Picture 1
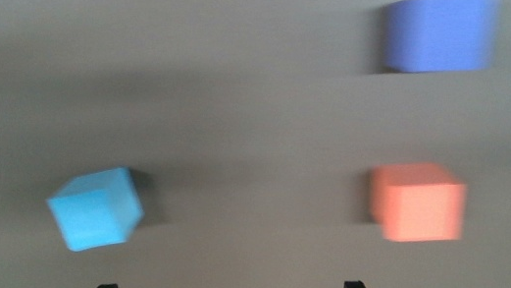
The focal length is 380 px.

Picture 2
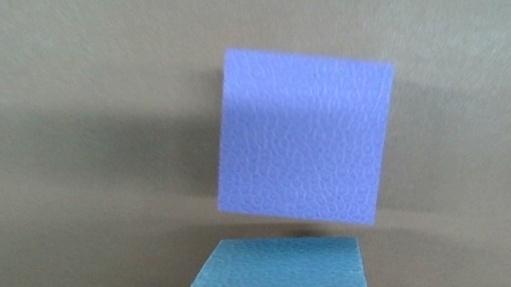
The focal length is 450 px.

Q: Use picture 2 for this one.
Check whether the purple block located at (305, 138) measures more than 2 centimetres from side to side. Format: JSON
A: {"value": true}
